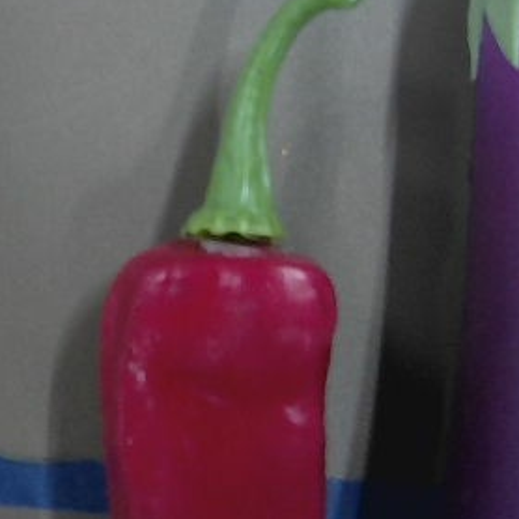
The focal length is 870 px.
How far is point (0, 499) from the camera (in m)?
0.166
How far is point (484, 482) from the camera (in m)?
0.147
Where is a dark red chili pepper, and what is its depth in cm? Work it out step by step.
Pixel: (219, 320)
Endpoints: (112, 288), (334, 301)
Size in pixels = sqrt((334 - 112)^2 + (301 - 288)^2) = 222 px
Actual size ≈ 3.7 cm
Depth = focal length * actual size / size in pixels = 870 * 3.7 / 222 = 14.5 cm
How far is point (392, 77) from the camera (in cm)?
17.7
